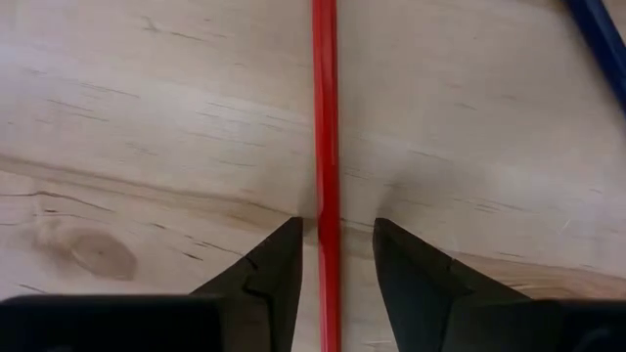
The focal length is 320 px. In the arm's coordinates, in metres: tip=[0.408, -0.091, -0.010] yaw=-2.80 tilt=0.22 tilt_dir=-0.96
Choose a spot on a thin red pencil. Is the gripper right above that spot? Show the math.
Thin red pencil: pixel (327, 198)
Where the gripper would land: (344, 233)
Offset right in the picture ≈ -0.005 m
Offset up in the picture ≈ 0.012 m
Picture right, in the arm's axes = (cos(yaw), sin(yaw)) = (cos(-2.80), sin(-2.80)) = (-0.942, -0.335)
Picture up, in the arm's axes = (-sin(yaw), cos(yaw)) = (0.335, -0.942)
Move = offset right * picture right + offset up * picture up = -0.005 * (-0.942, -0.335) + 0.012 * (0.335, -0.942) = (0.009, -0.010) m
Target = tip + move = (0.408, -0.091) + (0.009, -0.010) = (0.417, -0.101) m
Length of the move = sqrt(0.009^2 + (-0.010)^2) = 0.013 m
Lined up (within 0.02 m)? 0.013 < 0.02, so yes
